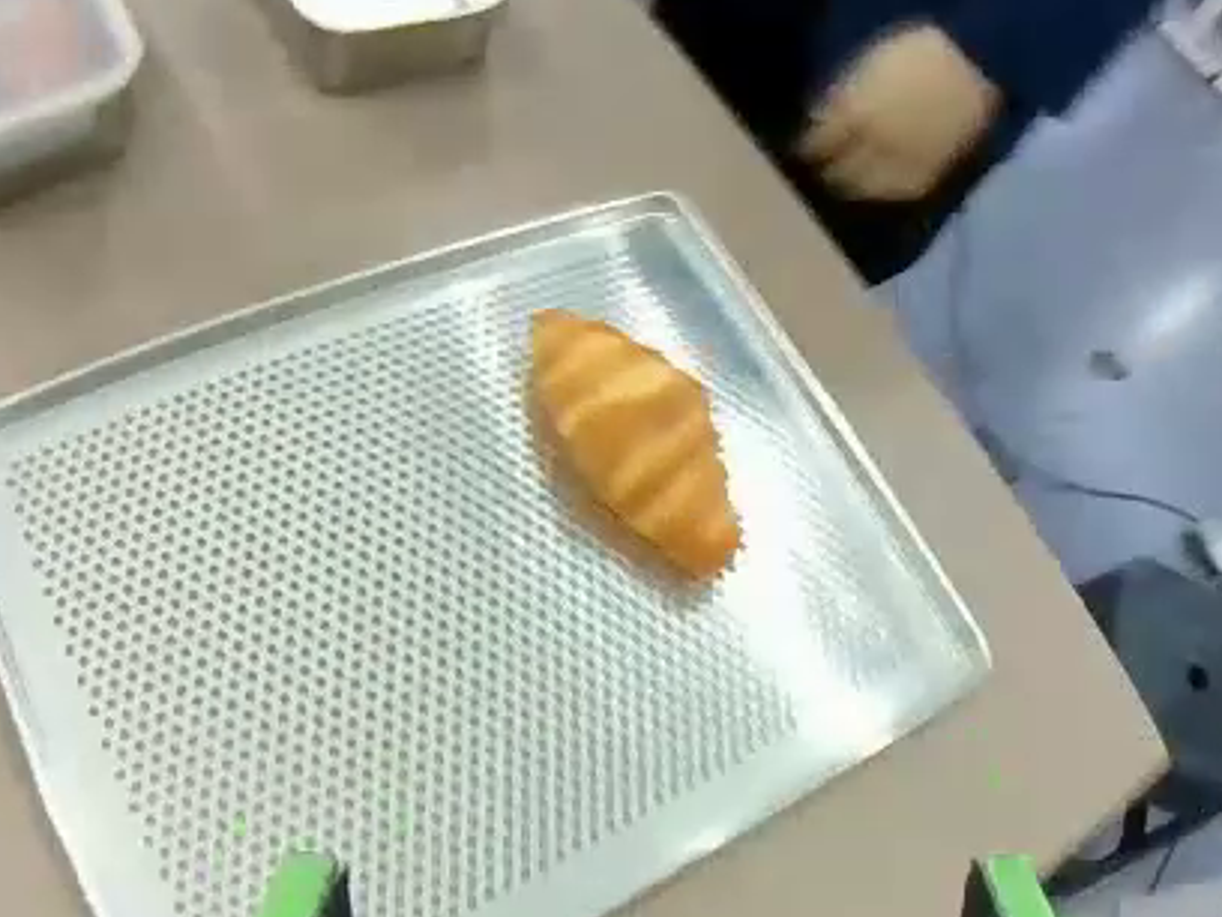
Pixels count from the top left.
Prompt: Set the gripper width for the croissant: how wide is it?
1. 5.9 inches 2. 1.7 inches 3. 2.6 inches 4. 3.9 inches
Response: 3.

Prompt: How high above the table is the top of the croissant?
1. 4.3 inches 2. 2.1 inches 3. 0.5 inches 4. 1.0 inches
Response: 2.

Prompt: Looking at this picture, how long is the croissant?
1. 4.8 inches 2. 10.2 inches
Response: 1.

